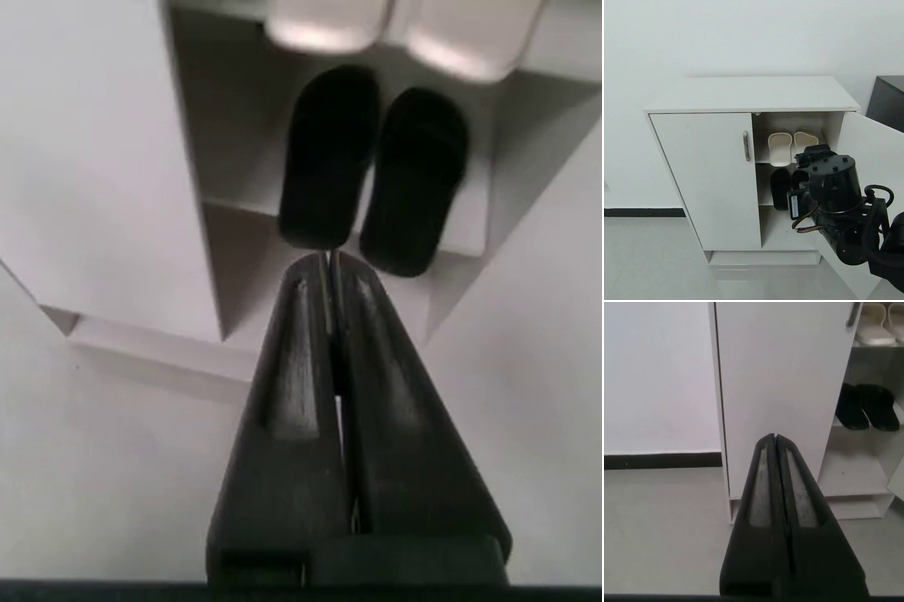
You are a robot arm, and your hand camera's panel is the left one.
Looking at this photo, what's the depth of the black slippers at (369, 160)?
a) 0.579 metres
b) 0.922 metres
a)
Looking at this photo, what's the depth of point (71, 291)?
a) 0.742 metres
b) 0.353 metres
a)
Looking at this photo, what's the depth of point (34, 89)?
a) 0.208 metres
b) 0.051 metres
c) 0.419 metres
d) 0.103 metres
c)
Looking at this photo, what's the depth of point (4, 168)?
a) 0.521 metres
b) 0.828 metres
a)
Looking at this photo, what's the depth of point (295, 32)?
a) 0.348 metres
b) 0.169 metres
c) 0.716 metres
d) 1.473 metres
a)
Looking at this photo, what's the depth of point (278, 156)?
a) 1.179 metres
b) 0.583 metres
b)
